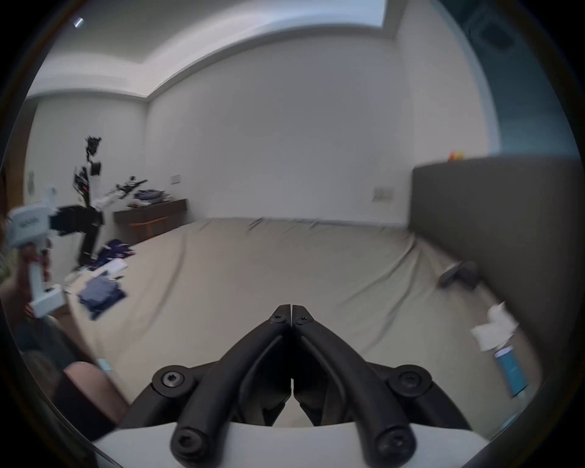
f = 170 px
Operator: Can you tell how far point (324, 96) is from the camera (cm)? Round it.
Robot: About 110 centimeters.
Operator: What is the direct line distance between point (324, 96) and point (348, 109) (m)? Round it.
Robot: 0.23 meters or so.
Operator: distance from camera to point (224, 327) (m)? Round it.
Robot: Point (224, 327) sits about 0.36 meters away.
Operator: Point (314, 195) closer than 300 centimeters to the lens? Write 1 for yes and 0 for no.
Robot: 1
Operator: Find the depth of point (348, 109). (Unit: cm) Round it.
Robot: 110 centimeters, roughly.
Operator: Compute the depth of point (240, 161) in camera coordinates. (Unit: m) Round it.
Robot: It's 1.44 meters away.
